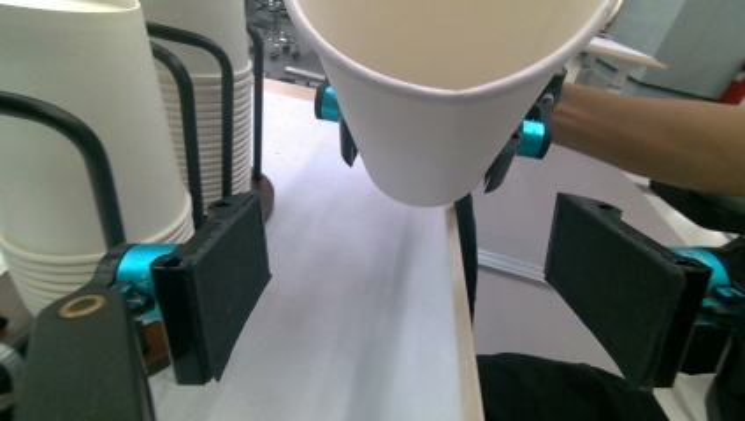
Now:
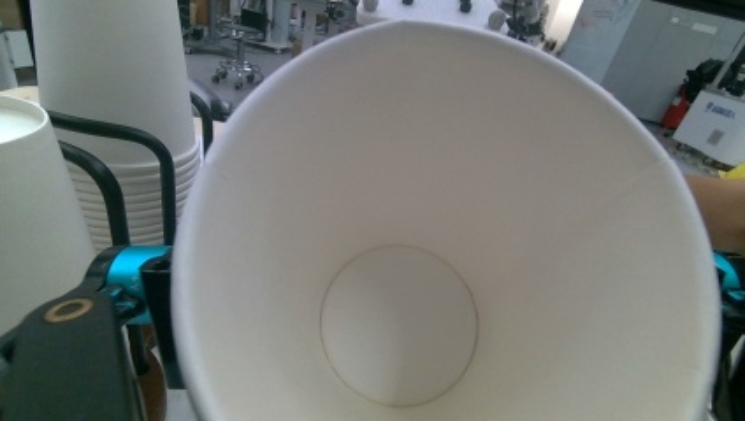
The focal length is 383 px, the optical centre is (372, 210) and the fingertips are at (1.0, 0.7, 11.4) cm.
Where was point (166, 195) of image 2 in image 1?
[225, 107]
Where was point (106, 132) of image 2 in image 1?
[181, 38]
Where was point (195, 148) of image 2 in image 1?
[248, 69]
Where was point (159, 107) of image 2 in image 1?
[221, 23]
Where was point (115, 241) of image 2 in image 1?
[187, 147]
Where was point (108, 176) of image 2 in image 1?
[182, 71]
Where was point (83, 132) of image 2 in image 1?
[163, 38]
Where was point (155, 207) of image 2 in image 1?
[217, 118]
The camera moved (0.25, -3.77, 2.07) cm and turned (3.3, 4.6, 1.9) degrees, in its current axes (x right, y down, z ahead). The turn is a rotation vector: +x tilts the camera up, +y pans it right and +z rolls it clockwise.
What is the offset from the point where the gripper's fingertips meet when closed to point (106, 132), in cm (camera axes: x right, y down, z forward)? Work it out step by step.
Same point in image 1: (181, 38)
Lens distortion: small
Corrected for the turn = (181, 38) rotated by (-3.3, -4.6, -1.9) degrees = (141, 64)
Parallax in y = 64 − 132 = -68 px
Pixels from centre = 64 − 210 = -146 px
Depth = (focal length × move down − pixels from centre × move ahead) / parallax = (383 × (-3.77) − (-146) × 2.07) / (-68) = (-1443.91 − (-302.22)) / (-68) = -1141.69 / (-68) = 16.8 cm
Right of the camera ≈ -11.8 cm
Down from the camera ≈ -3.5 cm
From the fingertips = (right, down, depth) − fingertips = (-11.8, -3.5, 16.8) − (1.0, 0.7, 11.4) = (-12.8, -4.2, 5.4) cm
Is that point where the fingertips would close? no
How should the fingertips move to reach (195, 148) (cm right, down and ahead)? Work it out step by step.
Same point in image 1: (248, 69)
Lens distortion: small
Corrected for the turn = (248, 69) rotated by (-3.3, -4.6, -1.9) degrees = (211, 94)
Parallax in y = 94 − 148 = -54 px
Pixels from centre = 94 − 210 = -116 px
Depth = (focal length × move down − pixels from centre × move ahead) / parallax = (383 × (-3.77) − (-116) × 2.07) / (-54) = (-1443.91 − (-240.12)) / (-54) = -1203.79 / (-54) = 22.3 cm
Right of the camera = (x − centre x) × depth / focal length = (195 − 372) × 22.3 / 383 = -10.3 cm
Down from the camera = (y − centre y) × depth / focal length = (148 − 210) × 22.3 / 383 = -3.6 cm
From the fingertips = (right, down, depth) − fingertips = (-10.3, -3.6, 22.3) − (1.0, 0.7, 11.4) = (-11.3, -4.3, 10.9) cm
Is that point where the fingertips would close? no
